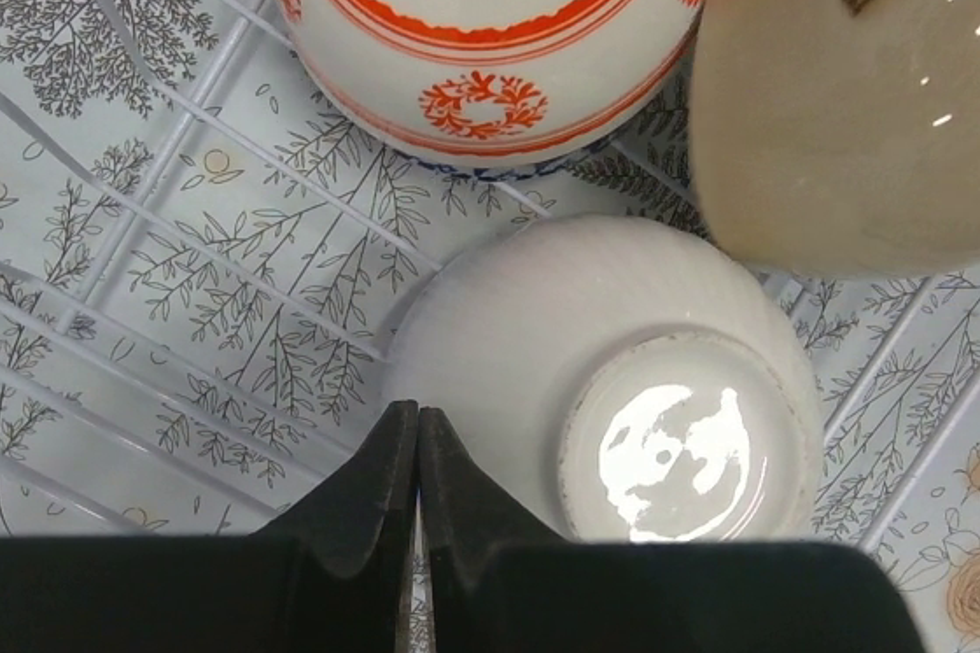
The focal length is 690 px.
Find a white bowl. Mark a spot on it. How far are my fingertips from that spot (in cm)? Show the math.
Where the fingertips would meet: at (417, 420), depth: about 14.9 cm
White bowl: at (609, 366), depth: about 13.7 cm
Forward = object depth - fingertip depth = 13.7 - 14.9 = -1.2 cm
Right of the fingertips: about 3.8 cm
Down from the fingertips: about -1.2 cm
Total distance = sqrt(forward^2 + right^2 + down^2) = sqrt((-1.2)^2 + 3.8^2 + (-1.2)^2) = 4.2 cm
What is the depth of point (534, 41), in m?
0.135
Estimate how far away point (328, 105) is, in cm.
21.0
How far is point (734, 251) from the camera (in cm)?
16.8
